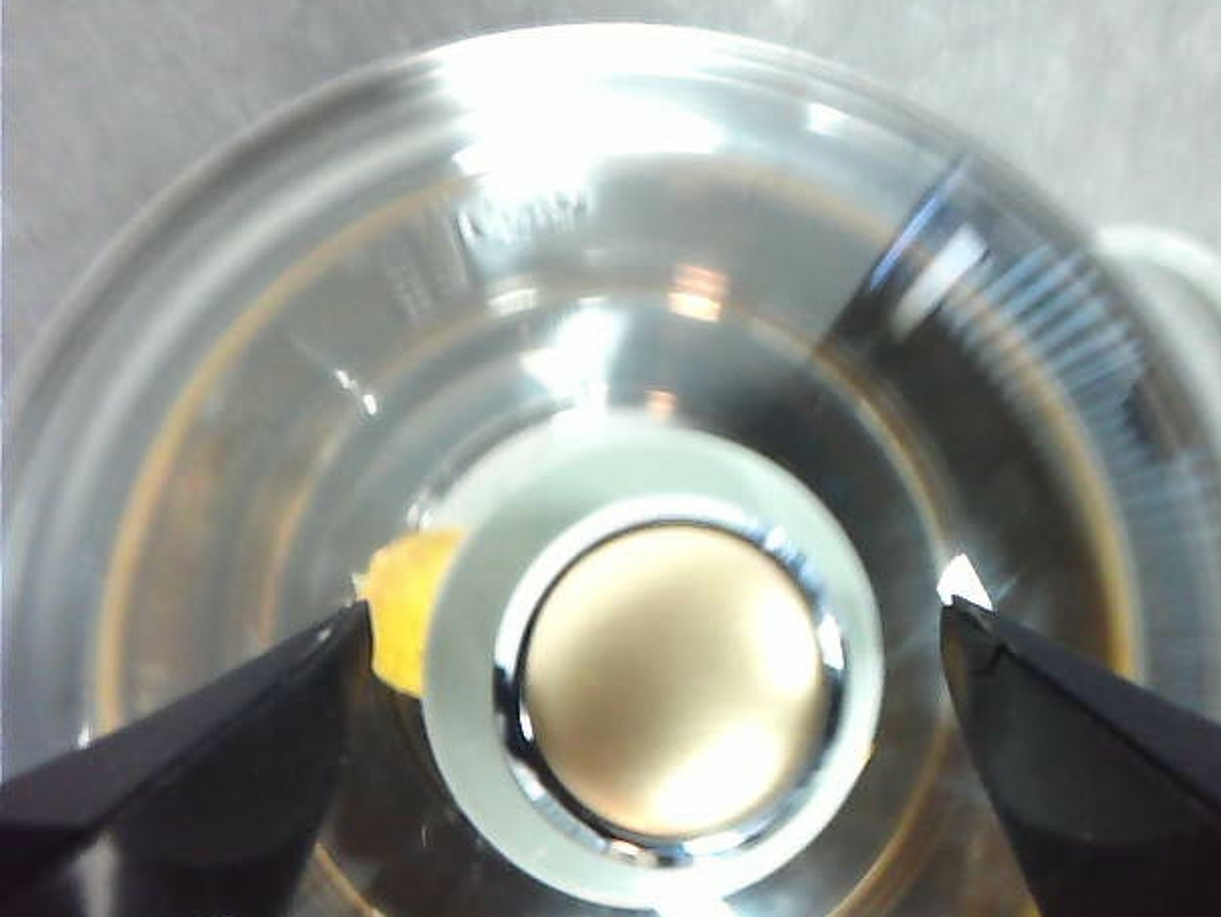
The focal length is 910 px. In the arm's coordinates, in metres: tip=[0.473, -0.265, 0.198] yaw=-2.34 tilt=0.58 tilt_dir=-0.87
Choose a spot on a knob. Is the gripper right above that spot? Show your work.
Knob: at (655, 710)
Going straight down, the gripper lands at: (659, 629)
Error right in the picture ≈ -0.001 m
Error up in the picture ≈ -0.011 m
Picture right, in the arm's axes = (cos(yaw), sin(yaw)) = (cos(-2.34), sin(-2.34)) = (-0.696, -0.718)
Picture up, in the arm's axes = (-sin(yaw), cos(yaw)) = (0.718, -0.696)
Move = error right × picture right + error up × picture up = -0.001 × (-0.696, -0.718) + (-0.011) × (0.718, -0.696) = (-0.007, 0.008) m
Target = tip + move = (0.473, -0.265) + (-0.007, 0.008) = (0.466, -0.257) m
Distance to move = √((-0.007)² + 0.008²) = 0.011 m
Lined up (within 0.02 m)? 0.011 < 0.02, so yes
